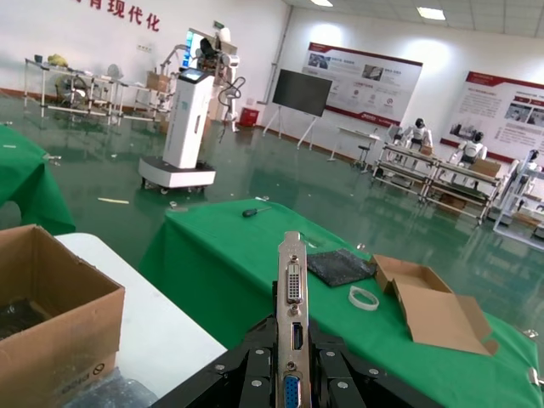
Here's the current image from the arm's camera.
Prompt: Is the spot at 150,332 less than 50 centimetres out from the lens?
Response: no

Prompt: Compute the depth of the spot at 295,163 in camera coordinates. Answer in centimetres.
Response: ~640.9 centimetres

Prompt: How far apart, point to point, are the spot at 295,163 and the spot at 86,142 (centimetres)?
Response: ~357.3 centimetres

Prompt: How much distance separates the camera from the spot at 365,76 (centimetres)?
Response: ~761.2 centimetres

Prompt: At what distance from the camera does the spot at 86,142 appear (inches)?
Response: ~163.4 inches

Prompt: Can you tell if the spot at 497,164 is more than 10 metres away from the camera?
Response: no

